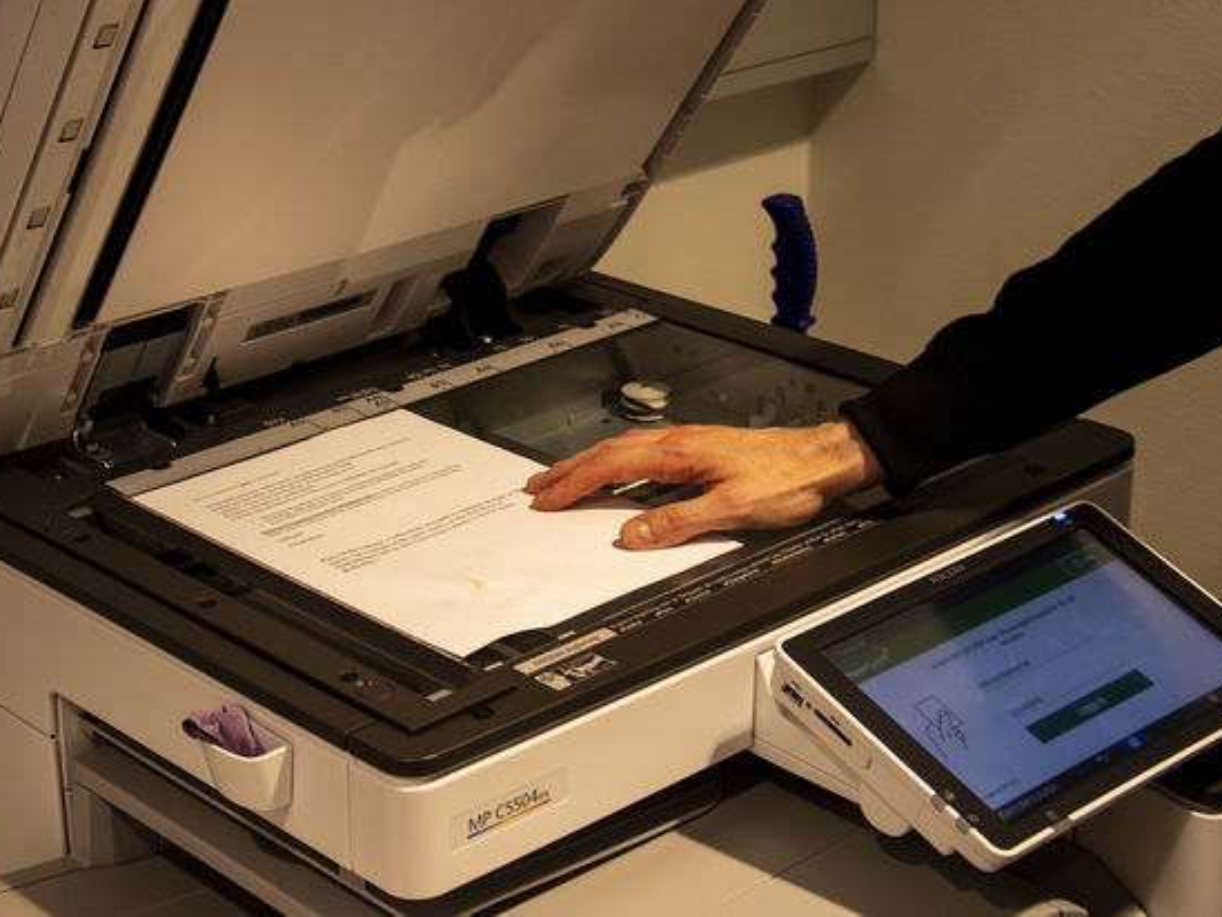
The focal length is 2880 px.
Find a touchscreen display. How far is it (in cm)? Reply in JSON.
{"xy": [1040, 671], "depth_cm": 131.3}
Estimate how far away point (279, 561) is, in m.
1.373
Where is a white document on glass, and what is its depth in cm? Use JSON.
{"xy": [417, 530], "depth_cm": 140.7}
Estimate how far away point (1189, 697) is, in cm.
132.6
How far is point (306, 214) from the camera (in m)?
1.438
